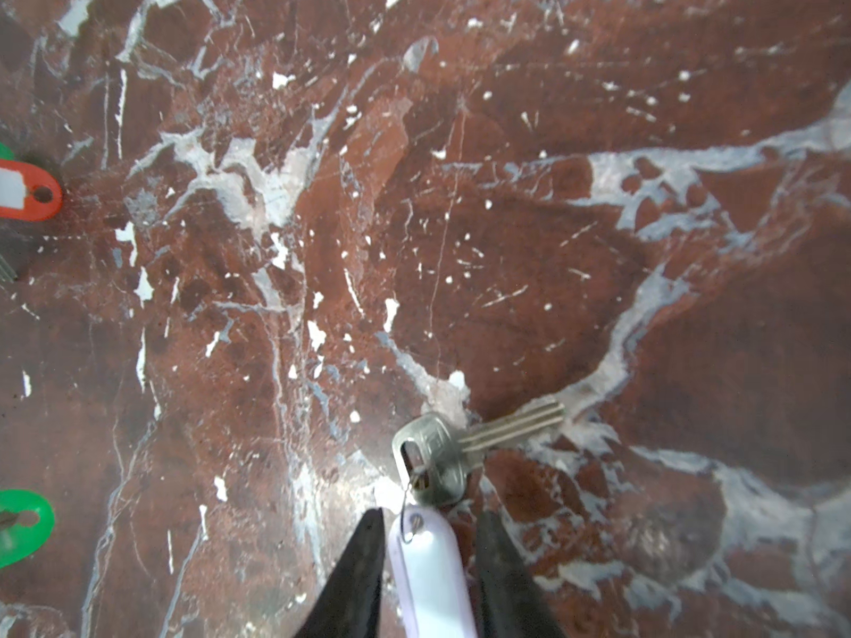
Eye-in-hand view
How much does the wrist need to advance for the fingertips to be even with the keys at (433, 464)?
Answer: Approx. 0.8 in.
